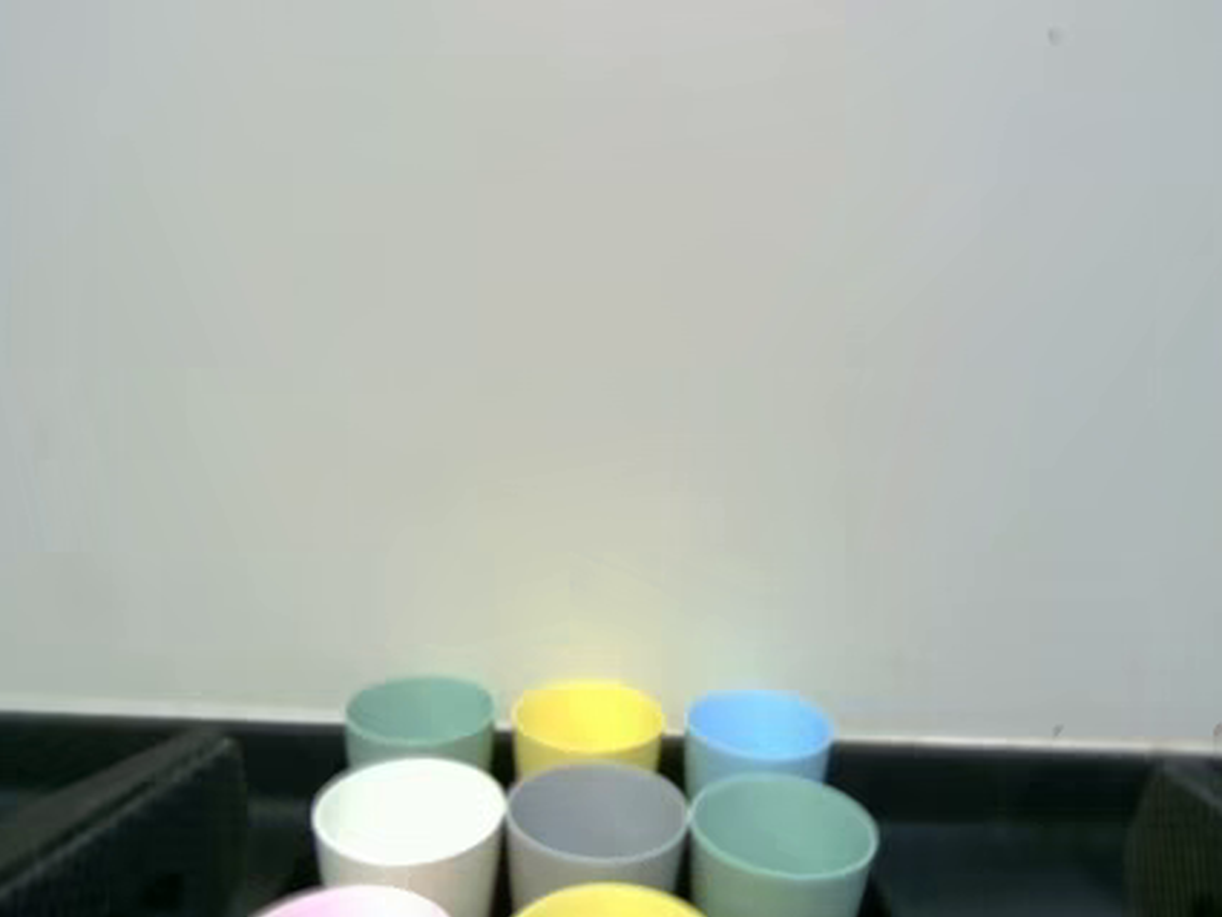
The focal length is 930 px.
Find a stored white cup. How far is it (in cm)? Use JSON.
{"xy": [409, 814], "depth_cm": 41.0}
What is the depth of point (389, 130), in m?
0.458
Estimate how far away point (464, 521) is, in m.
0.520
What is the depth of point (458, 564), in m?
0.527
